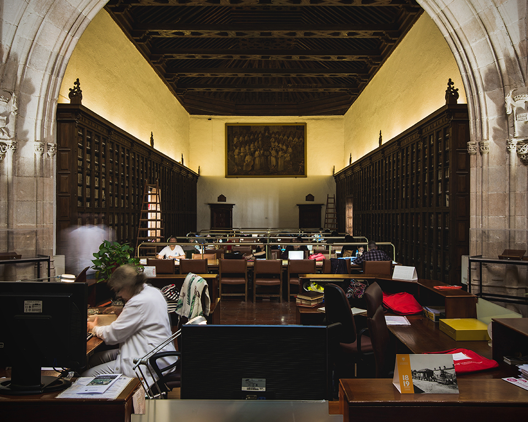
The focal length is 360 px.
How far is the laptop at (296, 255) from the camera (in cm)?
771.9
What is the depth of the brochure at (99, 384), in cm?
186.8
